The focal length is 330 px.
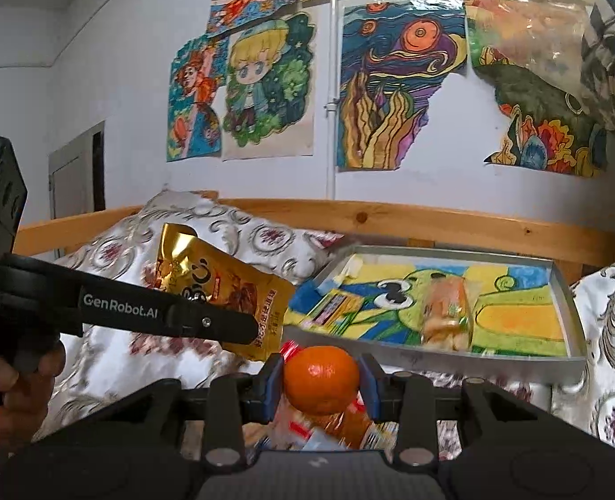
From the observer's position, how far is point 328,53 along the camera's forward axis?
24.12 inches

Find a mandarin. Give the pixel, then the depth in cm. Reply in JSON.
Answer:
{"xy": [321, 378], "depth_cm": 11.4}

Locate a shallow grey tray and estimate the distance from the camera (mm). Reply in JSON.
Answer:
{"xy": [562, 293], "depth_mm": 342}

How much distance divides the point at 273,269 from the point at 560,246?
0.451 m

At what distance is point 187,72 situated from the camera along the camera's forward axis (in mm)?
830

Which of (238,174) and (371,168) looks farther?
(238,174)

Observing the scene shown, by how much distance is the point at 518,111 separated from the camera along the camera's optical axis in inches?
17.99

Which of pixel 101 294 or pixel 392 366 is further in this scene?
pixel 392 366

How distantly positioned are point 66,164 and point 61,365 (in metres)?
1.729

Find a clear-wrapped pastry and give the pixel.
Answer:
(446, 315)

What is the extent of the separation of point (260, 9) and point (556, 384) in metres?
0.931

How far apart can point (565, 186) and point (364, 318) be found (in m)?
0.425

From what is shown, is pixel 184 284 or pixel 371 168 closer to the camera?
pixel 184 284

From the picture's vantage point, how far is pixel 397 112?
1.876 feet

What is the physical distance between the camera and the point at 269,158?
73.0cm

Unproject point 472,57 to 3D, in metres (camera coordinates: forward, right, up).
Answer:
(0.471, 0.293, 0.360)

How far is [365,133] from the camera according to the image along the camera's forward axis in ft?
2.002

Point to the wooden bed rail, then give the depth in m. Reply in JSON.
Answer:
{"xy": [406, 221], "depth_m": 0.533}

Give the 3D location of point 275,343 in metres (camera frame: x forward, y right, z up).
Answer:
(0.213, -0.022, -0.062)

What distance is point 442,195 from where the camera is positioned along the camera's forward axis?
1.835ft

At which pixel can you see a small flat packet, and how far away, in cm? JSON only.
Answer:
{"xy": [330, 308], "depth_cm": 42.5}

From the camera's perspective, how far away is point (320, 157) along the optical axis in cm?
66.8
